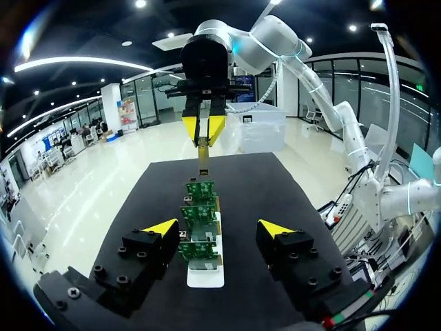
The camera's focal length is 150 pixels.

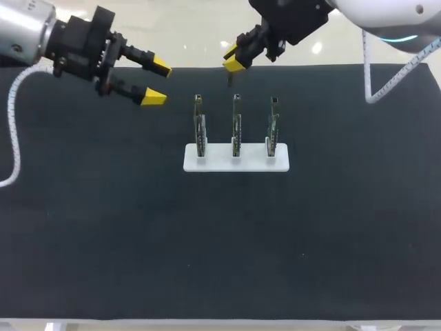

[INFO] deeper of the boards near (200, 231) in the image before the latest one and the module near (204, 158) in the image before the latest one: The boards.
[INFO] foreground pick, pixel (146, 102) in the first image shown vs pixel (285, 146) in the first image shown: Pixel (285, 146) in the first image shown.
